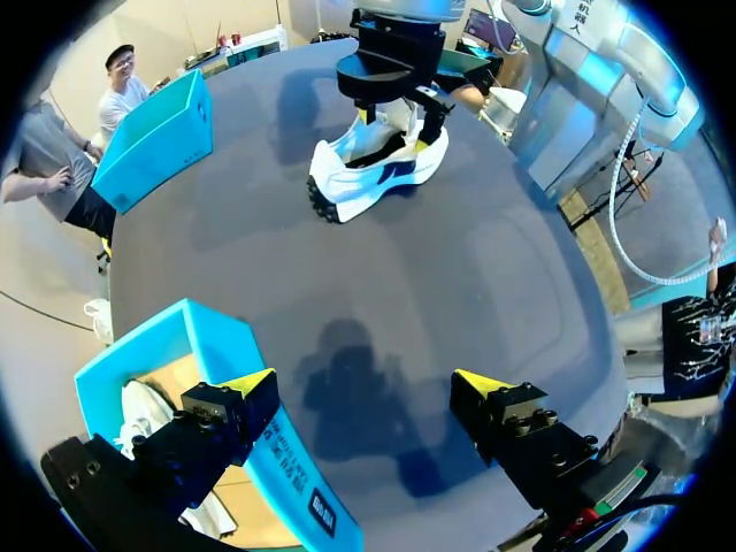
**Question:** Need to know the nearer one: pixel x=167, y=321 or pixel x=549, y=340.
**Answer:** pixel x=167, y=321

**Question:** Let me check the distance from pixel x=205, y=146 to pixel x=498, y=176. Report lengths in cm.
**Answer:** 63.7 cm

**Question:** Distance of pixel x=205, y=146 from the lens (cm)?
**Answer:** 38.8 cm

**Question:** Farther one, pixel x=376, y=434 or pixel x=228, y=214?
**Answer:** pixel x=228, y=214

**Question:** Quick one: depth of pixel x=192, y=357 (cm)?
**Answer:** 28.1 cm

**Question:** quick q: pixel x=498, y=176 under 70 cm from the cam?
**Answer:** yes

